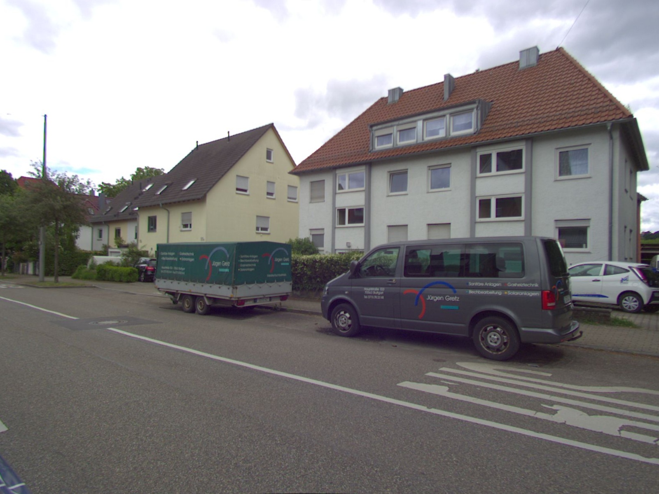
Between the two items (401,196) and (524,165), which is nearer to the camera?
(524,165)

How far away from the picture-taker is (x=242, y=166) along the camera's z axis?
98.3 feet

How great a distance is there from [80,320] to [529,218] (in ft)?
52.9

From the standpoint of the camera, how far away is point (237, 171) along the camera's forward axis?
29.6m

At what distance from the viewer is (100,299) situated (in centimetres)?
1729

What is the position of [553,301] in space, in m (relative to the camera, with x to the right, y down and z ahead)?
(3.31, 0.79, 6.28)

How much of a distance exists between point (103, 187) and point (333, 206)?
58.2 m

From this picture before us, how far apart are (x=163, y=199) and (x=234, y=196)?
6.13m

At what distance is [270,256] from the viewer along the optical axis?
11512 mm

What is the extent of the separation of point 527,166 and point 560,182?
430 centimetres

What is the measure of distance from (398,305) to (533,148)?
12778 mm

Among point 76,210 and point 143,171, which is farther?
point 143,171

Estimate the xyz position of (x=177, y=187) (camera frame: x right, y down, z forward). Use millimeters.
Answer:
(-11894, -4486, 31506)

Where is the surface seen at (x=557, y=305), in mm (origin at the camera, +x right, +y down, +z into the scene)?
(3386, 842, 6312)

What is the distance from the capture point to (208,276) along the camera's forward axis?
11169mm

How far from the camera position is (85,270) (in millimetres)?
29184

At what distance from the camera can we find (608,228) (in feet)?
51.0

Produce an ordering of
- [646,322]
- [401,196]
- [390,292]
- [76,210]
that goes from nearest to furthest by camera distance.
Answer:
[390,292]
[646,322]
[401,196]
[76,210]

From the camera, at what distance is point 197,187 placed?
2921cm

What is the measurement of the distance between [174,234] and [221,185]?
5.39 m

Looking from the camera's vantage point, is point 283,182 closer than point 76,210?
No

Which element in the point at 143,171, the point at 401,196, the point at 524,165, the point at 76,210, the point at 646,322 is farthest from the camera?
the point at 143,171

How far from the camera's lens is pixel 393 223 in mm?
21113
